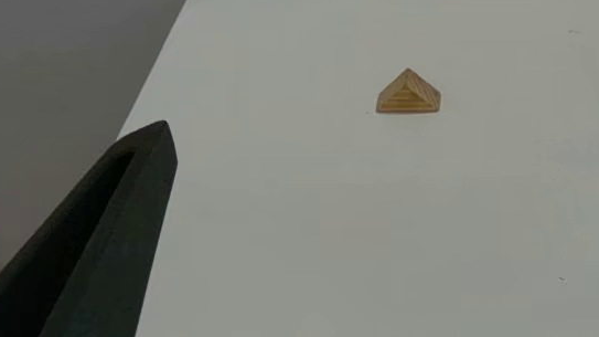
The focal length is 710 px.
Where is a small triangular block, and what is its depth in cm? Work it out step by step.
Location: (409, 92)
Edges: (380, 92), (438, 90)
Apparent size = √((438 − 380)² + (92 − 90)²) = 58 px
Real size ≈ 4.4 cm
Distance = focal length × real size / apparent size = 710 × 4.4 / 58 = 53.9 cm
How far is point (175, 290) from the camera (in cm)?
42.2
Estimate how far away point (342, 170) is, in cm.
49.4
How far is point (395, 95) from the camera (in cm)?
54.0
